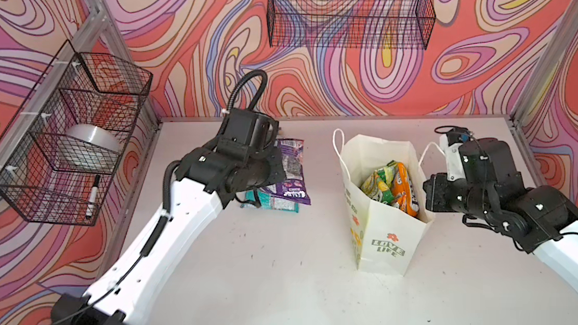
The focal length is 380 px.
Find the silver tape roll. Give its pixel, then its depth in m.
(95, 139), 0.749 m
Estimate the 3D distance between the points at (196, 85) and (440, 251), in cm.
85.1
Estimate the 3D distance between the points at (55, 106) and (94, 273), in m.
0.433
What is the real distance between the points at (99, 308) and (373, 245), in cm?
54.7
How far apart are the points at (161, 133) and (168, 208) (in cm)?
79.7
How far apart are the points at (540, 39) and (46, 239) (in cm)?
131.7
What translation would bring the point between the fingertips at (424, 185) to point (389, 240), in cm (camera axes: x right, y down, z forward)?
-6.2, 11.9, 4.5
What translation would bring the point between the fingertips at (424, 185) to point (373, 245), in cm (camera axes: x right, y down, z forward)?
-9.2, 13.5, 7.0
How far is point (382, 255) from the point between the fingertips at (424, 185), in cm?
19.4
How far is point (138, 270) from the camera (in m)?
0.431
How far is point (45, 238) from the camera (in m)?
0.779
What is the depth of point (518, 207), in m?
0.499
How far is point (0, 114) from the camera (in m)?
0.658
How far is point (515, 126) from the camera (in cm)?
127.7
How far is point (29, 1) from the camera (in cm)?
74.1
